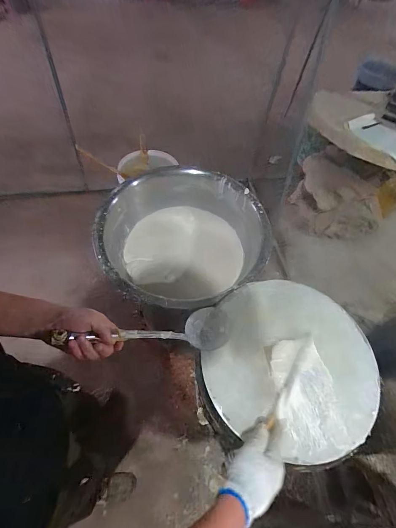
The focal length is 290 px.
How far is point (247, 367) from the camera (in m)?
0.618
